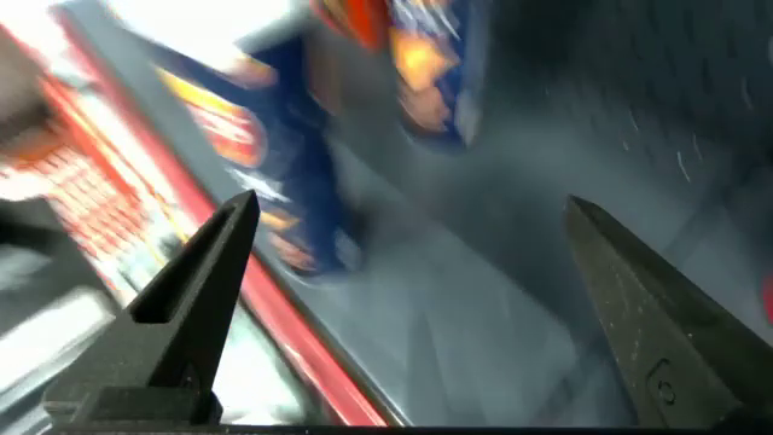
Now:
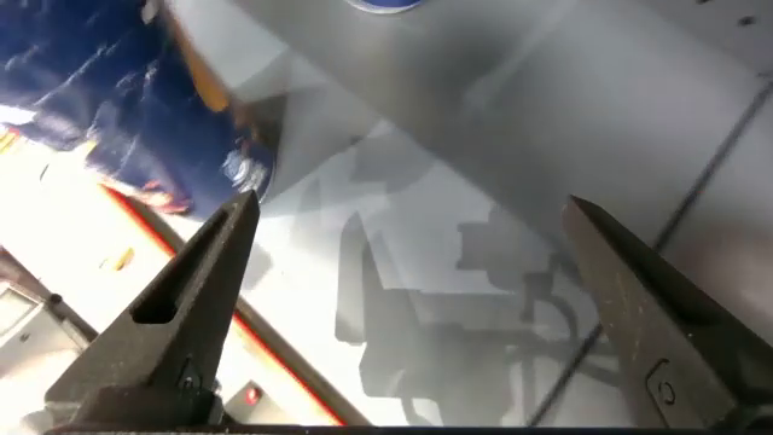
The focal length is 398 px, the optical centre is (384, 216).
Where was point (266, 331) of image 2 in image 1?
[344, 366]
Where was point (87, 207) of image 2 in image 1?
hidden
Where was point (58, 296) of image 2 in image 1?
hidden
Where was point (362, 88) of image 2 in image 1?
[425, 205]
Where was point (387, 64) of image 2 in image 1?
[443, 190]
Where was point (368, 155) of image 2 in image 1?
[427, 248]
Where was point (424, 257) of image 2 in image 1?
[464, 321]
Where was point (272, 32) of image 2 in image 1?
[367, 166]
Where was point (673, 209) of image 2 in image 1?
hidden
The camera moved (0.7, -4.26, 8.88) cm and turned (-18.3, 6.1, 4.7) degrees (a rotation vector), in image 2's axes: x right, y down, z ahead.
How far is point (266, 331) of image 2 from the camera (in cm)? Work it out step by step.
In image 1: (344, 366)
Lens distortion: small
Without the rotation = (344, 366) rotated by (18.3, -6.1, -4.7) degrees = (311, 238)
Parallax in y = 238 − 331 = -93 px
Pixels from centre = 238 − 216 = 22 px
Depth = (focal length × move down − pixels from centre × move ahead) / parallax = (398 × (-4.26) − 22 × 8.88) / (-93) = (-1695.48 − 195.36) / (-93) = -1890.84 / (-93) = 20.3 cm
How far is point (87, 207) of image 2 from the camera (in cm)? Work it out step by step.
In image 1: hidden, so can't triangulate
Depth ≈ 22.6 cm
